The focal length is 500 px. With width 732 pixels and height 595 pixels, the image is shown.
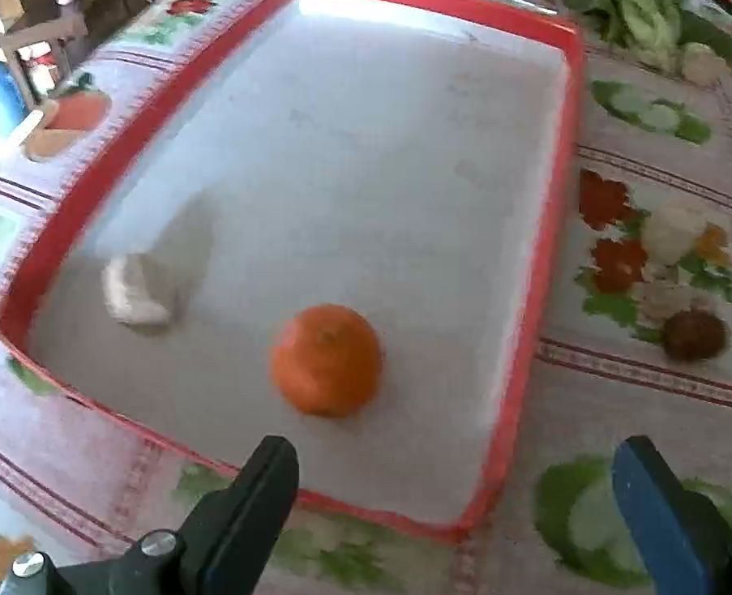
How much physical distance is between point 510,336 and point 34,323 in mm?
202

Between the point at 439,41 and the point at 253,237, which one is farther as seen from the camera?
the point at 439,41

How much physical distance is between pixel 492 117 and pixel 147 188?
0.594 ft

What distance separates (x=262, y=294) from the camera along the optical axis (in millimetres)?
194

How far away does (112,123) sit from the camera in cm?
25.3

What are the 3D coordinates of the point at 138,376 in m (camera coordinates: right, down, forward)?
(-0.089, 0.029, 0.177)

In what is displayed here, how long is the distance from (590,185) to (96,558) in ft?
0.89

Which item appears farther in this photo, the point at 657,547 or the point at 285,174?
the point at 285,174

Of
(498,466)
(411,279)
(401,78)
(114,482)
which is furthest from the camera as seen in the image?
(401,78)

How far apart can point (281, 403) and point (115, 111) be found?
0.690ft

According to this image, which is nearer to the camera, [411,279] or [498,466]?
[498,466]

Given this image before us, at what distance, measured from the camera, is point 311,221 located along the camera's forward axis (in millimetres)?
211

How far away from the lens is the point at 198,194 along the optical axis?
0.22 metres

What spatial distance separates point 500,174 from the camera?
22.5 centimetres

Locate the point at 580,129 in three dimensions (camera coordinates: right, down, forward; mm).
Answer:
(115, -95, 246)

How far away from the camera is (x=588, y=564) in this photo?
13.8cm

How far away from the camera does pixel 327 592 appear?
5.47 inches

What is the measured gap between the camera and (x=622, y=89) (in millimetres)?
268

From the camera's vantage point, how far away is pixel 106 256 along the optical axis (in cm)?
20.6

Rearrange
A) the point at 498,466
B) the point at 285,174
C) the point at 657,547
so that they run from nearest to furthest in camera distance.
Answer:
1. the point at 657,547
2. the point at 498,466
3. the point at 285,174

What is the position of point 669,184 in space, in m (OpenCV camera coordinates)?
(0.159, -0.062, 0.225)

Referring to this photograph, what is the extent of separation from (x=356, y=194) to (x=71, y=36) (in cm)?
127.4

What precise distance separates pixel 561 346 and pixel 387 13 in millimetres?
248
